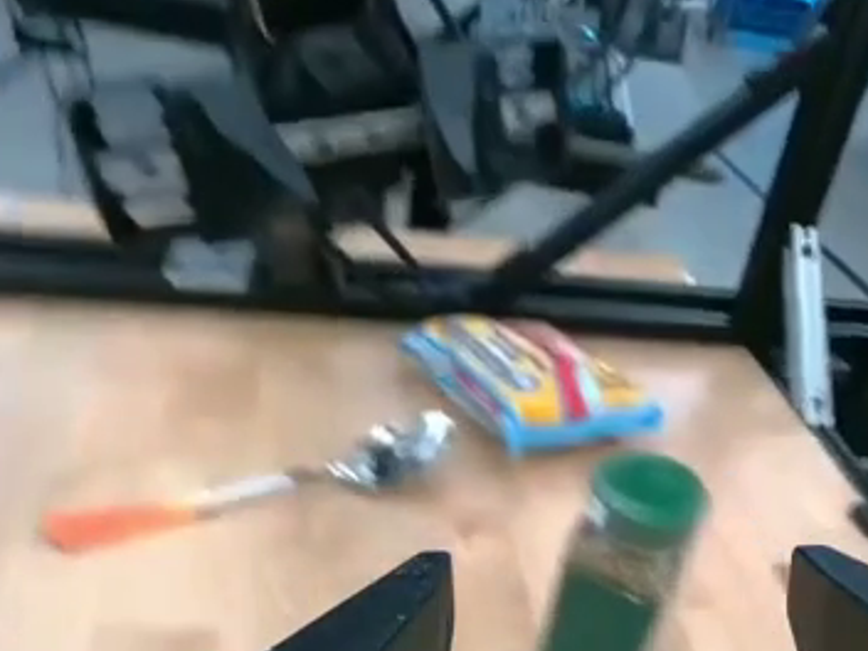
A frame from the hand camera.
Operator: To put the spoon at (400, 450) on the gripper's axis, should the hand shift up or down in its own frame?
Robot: down
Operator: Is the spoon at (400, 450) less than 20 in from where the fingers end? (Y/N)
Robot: Y
